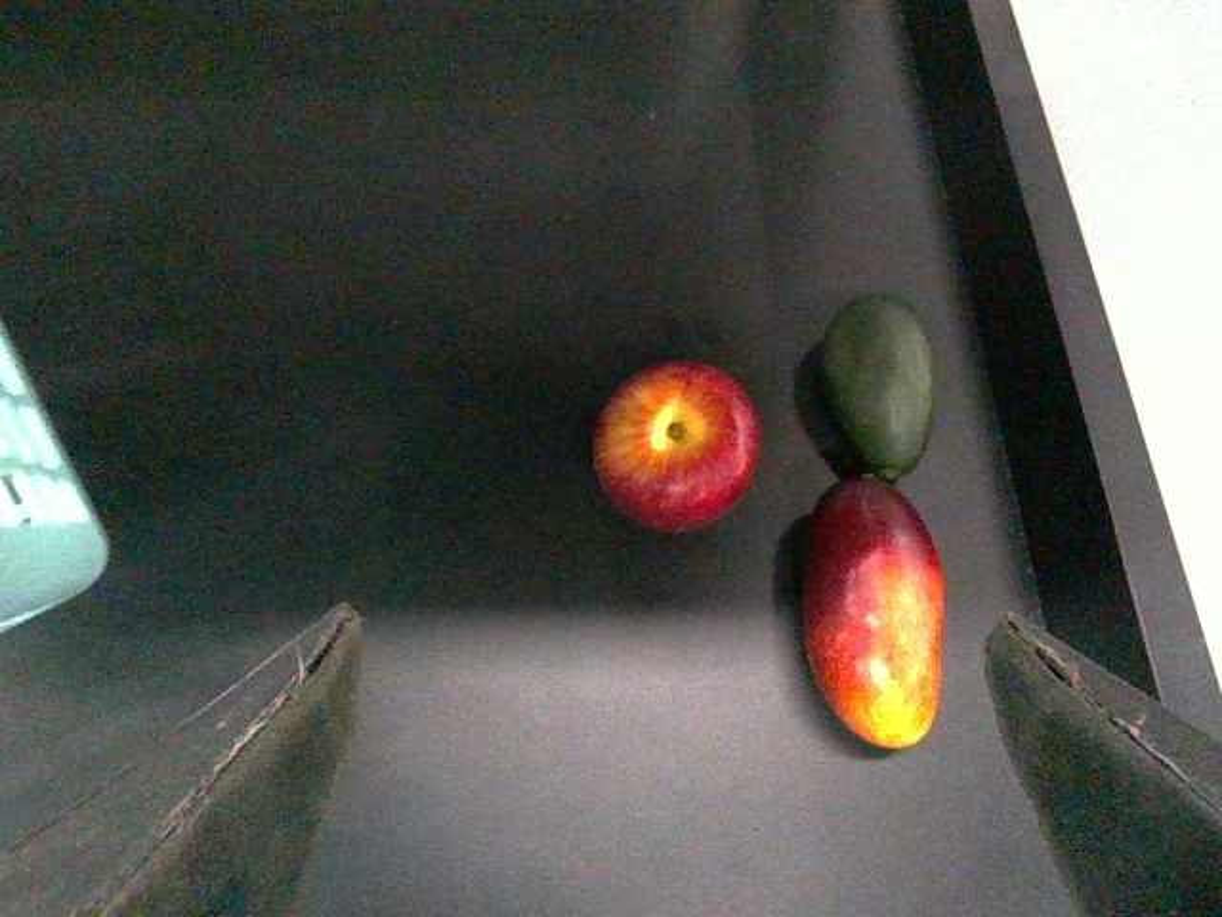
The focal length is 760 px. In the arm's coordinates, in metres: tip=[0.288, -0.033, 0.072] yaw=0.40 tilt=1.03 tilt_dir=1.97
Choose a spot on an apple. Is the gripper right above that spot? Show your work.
Apple: at (674, 446)
Spot straight below the gripper: (613, 817)
Error right in the image: about 0.024 m
Error up in the image: about 0.150 m
Image right, in the arm's axes = (cos(yaw), sin(yaw)) = (cos(0.40), sin(0.40)) = (0.921, 0.389)
Image up, in the arm's axes = (-sin(yaw), cos(yaw)) = (-0.389, 0.921)
Move = error right * image right + error up * image up = 0.024 * (0.921, 0.389) + 0.150 * (-0.389, 0.921) = (-0.036, 0.147) m
Goal = tip + move = (0.288, -0.033) + (-0.036, 0.147) = (0.252, 0.114) m
Length of the move = sqrt((-0.036)^2 + 0.147^2) = 0.151 m
Lined up (within 0.02 m)? 0.151 >= 0.02, so no
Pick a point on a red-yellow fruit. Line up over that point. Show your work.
Red-yellow fruit: at (871, 612)
Spot straight below the gripper: (613, 817)
Error right in the image: about 0.112 m
Error up in the image: about 0.080 m
Image right, in the arm's axes = (cos(yaw), sin(yaw)) = (cos(0.40), sin(0.40)) = (0.921, 0.389)
Image up, in the arm's axes = (-sin(yaw), cos(yaw)) = (-0.389, 0.921)
Move = error right * image right + error up * image up = 0.112 * (0.921, 0.389) + 0.080 * (-0.389, 0.921) = (0.072, 0.117) m
Goal = tip + move = (0.288, -0.033) + (0.072, 0.117) = (0.360, 0.084) m
Length of the move = sqrt(0.072^2 + 0.117^2) = 0.137 m
Lined up before the move (within 0.02 m)? 0.137 >= 0.02, so no
